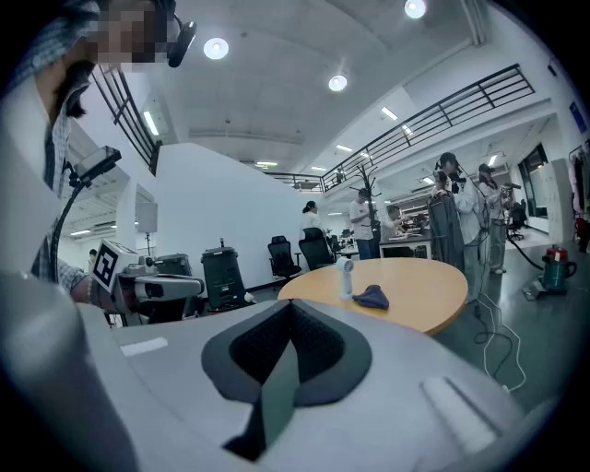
What's the z-distance of the spot at 406,159 from the camera? Answer in a sentence.
The spot at 406,159 sits about 2.50 metres away.
How far off is the spot at 422,255 from whoever took this picture? Answer in a sentence.
The spot at 422,255 sits about 2.12 metres away.
At which pixel can you see a fan, and how far away, in metres?
345,276, 0.53 metres
